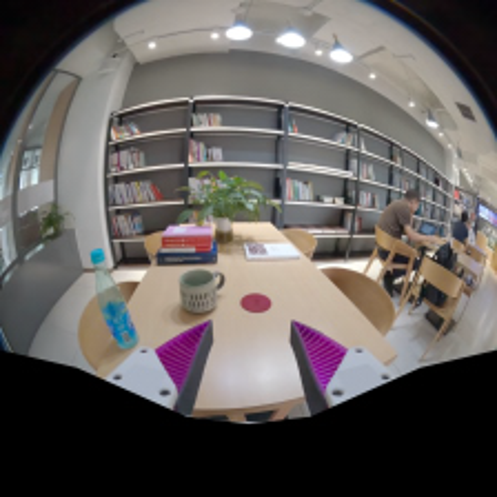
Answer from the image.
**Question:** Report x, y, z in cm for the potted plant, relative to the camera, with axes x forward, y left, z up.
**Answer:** (86.3, 12.0, 21.5)

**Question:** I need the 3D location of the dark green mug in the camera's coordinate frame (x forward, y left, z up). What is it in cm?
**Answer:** (45.3, 11.8, -10.1)

